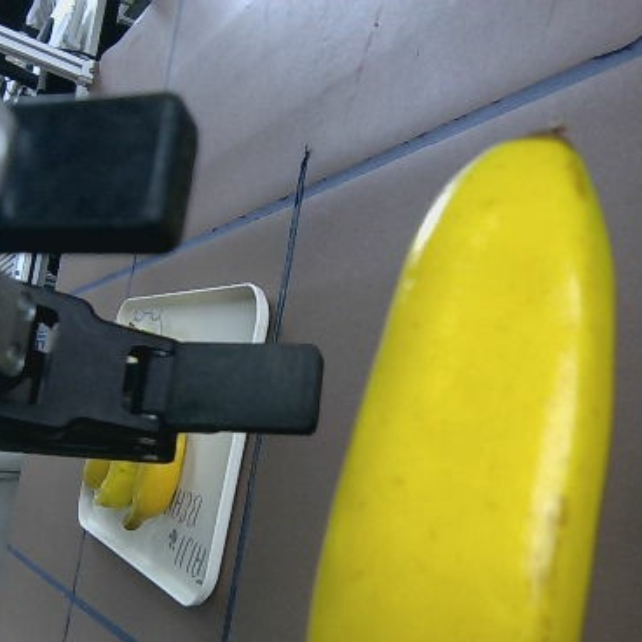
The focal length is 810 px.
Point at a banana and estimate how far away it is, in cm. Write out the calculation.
Location: (443, 628)
Edge pixels: (342, 473), (597, 512)
Size in the image = sqrt((597 - 342)**2 + (512 - 473)**2) = 258 px
Real size ~ 3.8 cm
Distance = focal length * real size / size in the image = 810 * 3.8 / 258 = 11.9 cm
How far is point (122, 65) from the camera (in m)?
1.193
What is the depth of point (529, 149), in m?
0.139
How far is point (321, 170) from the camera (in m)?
0.611
